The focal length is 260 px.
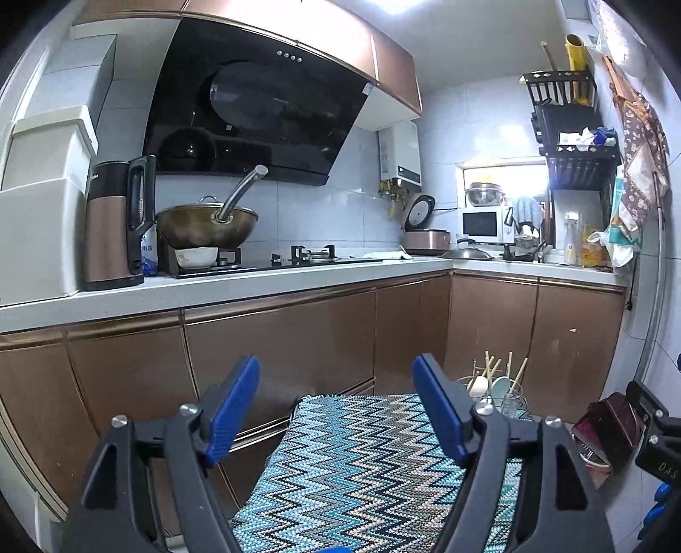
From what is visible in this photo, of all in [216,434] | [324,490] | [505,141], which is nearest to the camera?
[216,434]

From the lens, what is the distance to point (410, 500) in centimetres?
30.7

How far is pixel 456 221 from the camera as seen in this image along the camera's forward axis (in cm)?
166.6

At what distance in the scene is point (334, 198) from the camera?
1.387m

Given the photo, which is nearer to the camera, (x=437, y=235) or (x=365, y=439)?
(x=365, y=439)

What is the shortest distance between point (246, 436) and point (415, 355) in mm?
749

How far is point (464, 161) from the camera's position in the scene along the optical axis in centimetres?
155.8

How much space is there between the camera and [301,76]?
0.735 m

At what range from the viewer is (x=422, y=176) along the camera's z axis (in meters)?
1.807

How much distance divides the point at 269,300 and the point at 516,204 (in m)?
1.359

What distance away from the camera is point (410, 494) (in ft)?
1.054

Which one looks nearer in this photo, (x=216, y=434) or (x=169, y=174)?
(x=216, y=434)

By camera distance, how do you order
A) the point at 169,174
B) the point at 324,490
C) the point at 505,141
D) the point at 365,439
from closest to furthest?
1. the point at 324,490
2. the point at 365,439
3. the point at 169,174
4. the point at 505,141

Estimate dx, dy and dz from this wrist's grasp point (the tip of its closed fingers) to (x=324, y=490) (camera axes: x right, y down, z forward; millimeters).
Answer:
(-22, 314, 216)

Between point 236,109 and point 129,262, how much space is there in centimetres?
58.9

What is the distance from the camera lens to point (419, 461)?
39.9cm

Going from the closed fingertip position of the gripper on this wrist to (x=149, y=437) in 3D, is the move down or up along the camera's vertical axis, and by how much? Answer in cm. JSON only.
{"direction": "down", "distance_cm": 1.8}

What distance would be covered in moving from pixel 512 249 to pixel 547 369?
0.817 m

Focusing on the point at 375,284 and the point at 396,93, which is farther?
the point at 396,93

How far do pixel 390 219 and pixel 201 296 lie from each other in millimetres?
1502

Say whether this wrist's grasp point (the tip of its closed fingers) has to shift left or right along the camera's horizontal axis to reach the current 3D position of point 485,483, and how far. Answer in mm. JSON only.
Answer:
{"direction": "right", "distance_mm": 39}

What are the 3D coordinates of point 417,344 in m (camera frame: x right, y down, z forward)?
(0.334, 0.241, 1.036)

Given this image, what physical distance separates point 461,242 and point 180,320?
1326 millimetres

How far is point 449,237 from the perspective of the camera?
5.188 feet

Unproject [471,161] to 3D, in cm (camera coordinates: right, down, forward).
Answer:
(94.7, -87.7, 151.3)

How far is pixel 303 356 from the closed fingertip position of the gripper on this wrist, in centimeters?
53.8

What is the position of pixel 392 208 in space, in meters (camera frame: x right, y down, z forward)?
(0.380, -0.537, 1.712)
